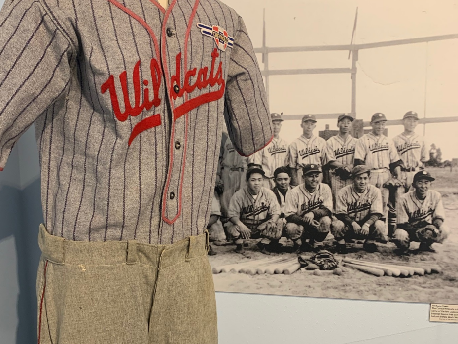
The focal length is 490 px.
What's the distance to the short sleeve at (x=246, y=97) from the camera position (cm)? The camera is 110.4 cm from the short sleeve at (x=246, y=97).
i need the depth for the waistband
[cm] Depth: 91.7 cm.
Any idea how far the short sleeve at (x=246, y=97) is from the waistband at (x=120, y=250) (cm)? Just about 43.4 cm.
